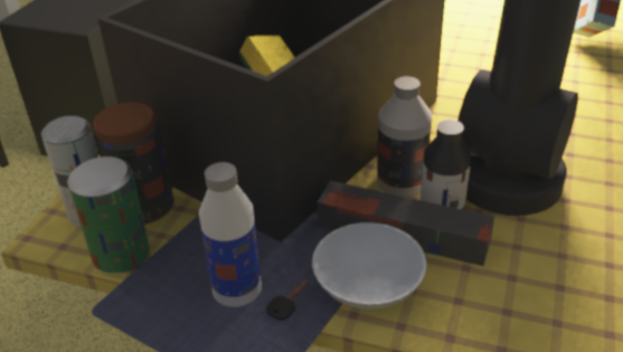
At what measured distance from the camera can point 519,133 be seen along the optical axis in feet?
2.594

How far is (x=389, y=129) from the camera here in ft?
2.715

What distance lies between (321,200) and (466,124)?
0.642ft

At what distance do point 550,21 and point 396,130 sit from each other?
211 millimetres

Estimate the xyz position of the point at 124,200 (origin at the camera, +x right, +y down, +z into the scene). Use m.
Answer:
(-0.197, 0.026, 0.739)

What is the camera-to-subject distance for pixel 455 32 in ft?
4.070

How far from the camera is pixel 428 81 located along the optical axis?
1.007 meters

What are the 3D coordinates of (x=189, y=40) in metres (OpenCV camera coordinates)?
(-0.165, -0.184, 0.942)

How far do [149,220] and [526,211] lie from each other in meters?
0.459

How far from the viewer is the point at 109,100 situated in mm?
1984

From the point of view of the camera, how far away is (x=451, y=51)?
1185 mm

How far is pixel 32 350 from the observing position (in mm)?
1600

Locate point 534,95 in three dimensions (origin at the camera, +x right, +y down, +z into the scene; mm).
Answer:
(253, -91, 778)

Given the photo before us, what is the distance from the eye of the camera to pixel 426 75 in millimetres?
994

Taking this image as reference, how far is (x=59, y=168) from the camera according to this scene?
799mm
